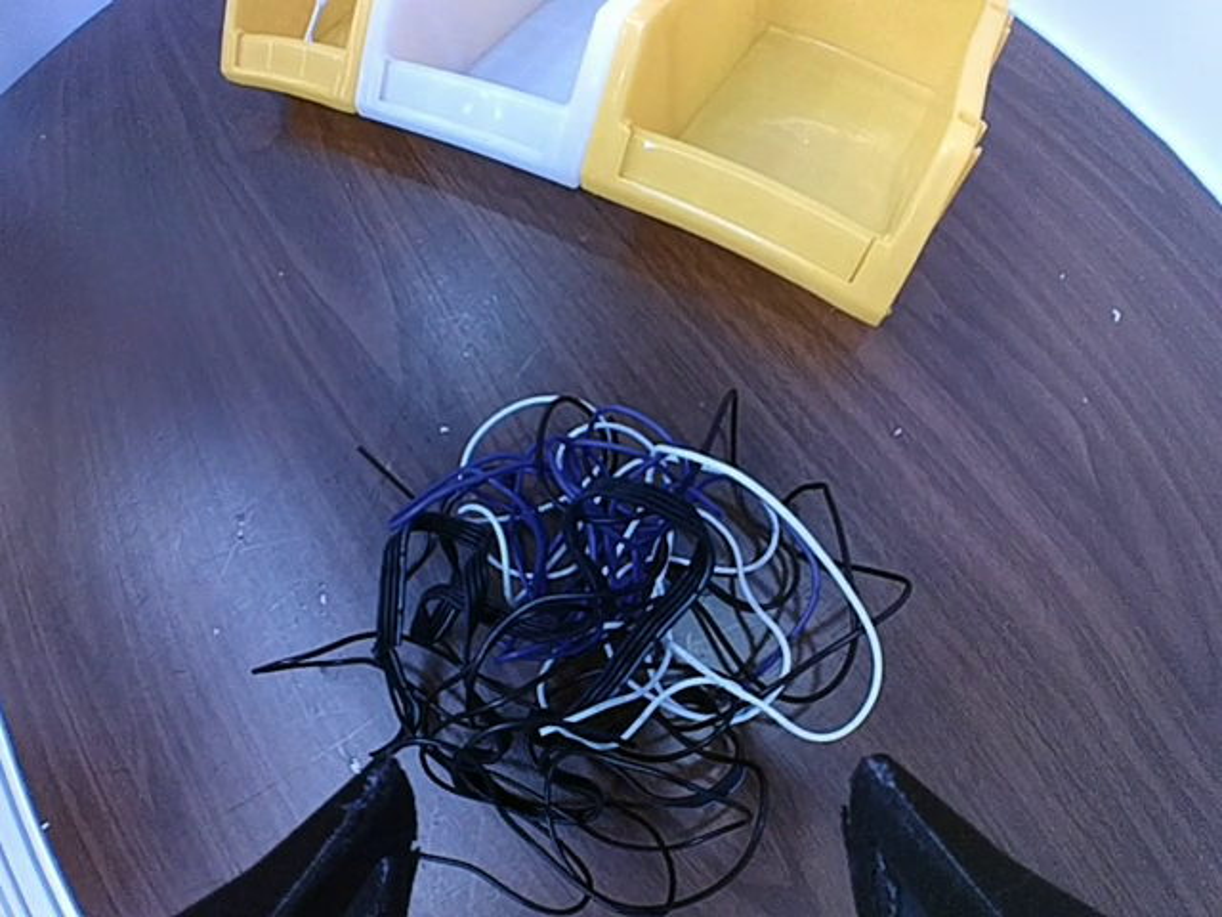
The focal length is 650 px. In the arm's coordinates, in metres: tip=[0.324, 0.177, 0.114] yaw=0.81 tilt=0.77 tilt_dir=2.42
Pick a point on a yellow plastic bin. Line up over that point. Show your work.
Yellow plastic bin: pixel (799, 132)
Where the gripper would land: (642, 745)
Gap right in the image ≈ 0.076 m
Gap up in the image ≈ 0.245 m
Image right, in the arm's axes = (cos(yaw), sin(yaw)) = (cos(0.81), sin(0.81)) = (0.689, 0.724)
Image up, in the arm's axes = (-sin(yaw), cos(yaw)) = (-0.724, 0.689)
Move = gap right * image right + gap up * image up = 0.076 * (0.689, 0.724) + 0.245 * (-0.724, 0.689) = (-0.125, 0.224) m
Target = tip + move = (0.324, 0.177) + (-0.125, 0.224) = (0.199, 0.401) m
Length of the move = sqrt((-0.125)^2 + 0.224^2) = 0.257 m
Already lined up (within 0.02 m)? 0.257 >= 0.02, so no
